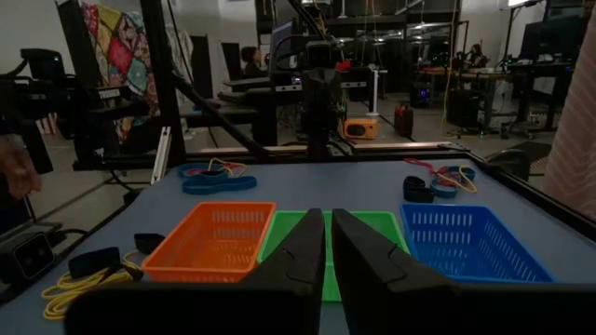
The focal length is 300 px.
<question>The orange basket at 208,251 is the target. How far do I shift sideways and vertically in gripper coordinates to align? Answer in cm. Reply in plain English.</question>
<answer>The gripper should go 13.7 centimeters to the left and 19.3 centimeters down.</answer>
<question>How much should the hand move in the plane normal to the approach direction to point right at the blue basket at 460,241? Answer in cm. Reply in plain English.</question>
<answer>Aligning the claw with the blue basket at 460,241 in the gripper's own frame takes 20.1 centimeters to the right and 17.4 centimeters down.</answer>
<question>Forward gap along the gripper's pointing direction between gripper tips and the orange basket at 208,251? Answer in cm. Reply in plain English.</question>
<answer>Looks like 25.0 centimeters.</answer>
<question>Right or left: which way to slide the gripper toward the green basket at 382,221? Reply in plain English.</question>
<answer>I'm going with right.</answer>
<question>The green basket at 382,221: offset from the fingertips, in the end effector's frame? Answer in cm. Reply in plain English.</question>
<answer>In the end effector's own frame, reaching the green basket at 382,221 takes a move of 9.3 centimeters to the right, 14.2 centimeters down and 24.3 centimeters forward.</answer>
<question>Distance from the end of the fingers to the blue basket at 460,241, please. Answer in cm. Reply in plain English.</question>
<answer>36.2 centimeters in a straight line.</answer>
